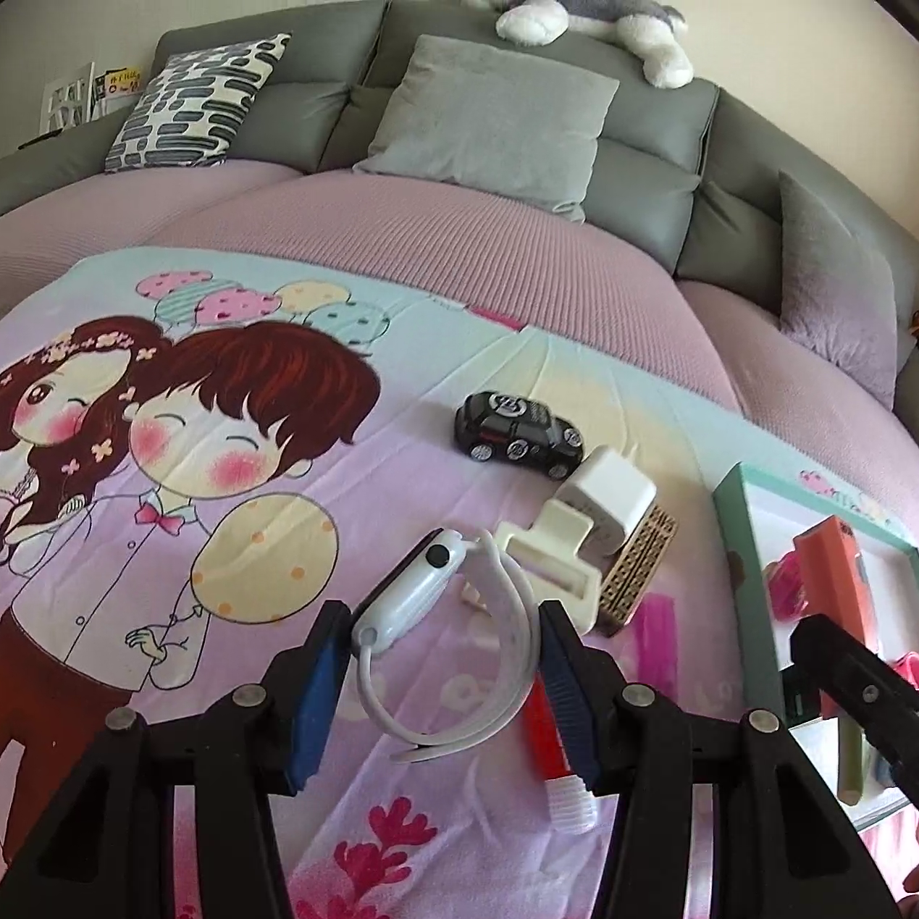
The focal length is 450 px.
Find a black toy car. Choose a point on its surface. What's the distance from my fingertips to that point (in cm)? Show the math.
Where the fingertips would meet: pixel (437, 614), depth: about 13.1 cm
Black toy car: pixel (517, 435), depth: about 22.2 cm
Ahead = object depth - fingertip depth = 22.2 - 13.1 = 9.1 cm
Right of the fingertips: about 4.0 cm
Down from the fingertips: about -6.7 cm
Distance = sqrt(ahead^2 + right^2 + down^2) = sqrt(9.1^2 + 4.0^2 + (-6.7)^2) = 12.0 cm
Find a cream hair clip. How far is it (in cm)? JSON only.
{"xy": [557, 565], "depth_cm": 18.0}
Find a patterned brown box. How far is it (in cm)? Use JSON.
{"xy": [644, 573], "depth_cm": 19.3}
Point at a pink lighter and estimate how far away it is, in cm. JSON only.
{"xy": [651, 623], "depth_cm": 18.4}
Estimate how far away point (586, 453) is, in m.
0.249
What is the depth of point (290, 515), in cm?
19.0
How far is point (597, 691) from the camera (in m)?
0.079
